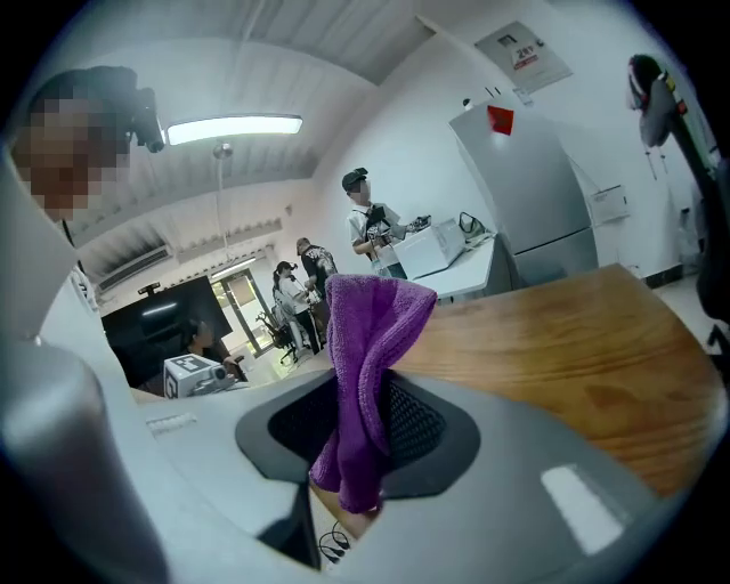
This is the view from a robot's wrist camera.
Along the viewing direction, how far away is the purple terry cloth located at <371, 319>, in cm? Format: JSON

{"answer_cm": 10.3}

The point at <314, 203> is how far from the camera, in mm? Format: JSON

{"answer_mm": 2940}

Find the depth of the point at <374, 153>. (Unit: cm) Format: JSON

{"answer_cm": 179.4}

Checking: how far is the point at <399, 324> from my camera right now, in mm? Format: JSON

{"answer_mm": 97}

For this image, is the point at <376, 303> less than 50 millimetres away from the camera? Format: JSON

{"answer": false}

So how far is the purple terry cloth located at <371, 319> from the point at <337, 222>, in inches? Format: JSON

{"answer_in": 113.0}

